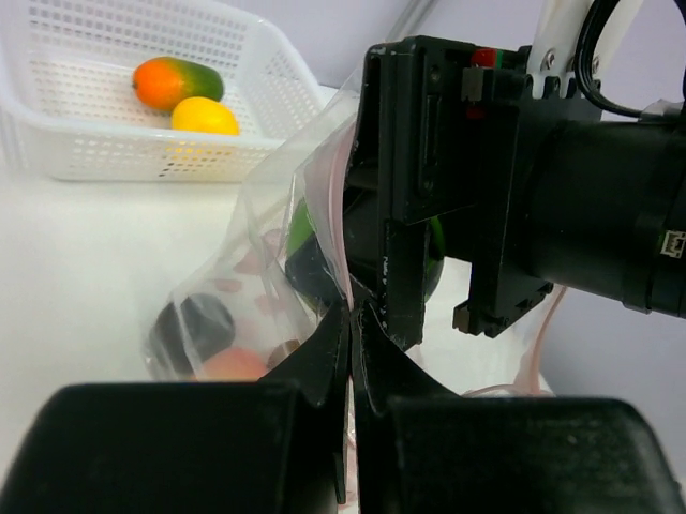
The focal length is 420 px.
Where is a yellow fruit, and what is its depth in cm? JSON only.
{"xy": [198, 112], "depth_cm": 46.3}
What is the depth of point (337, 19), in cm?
71.5
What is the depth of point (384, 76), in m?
0.109
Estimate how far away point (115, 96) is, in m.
0.496
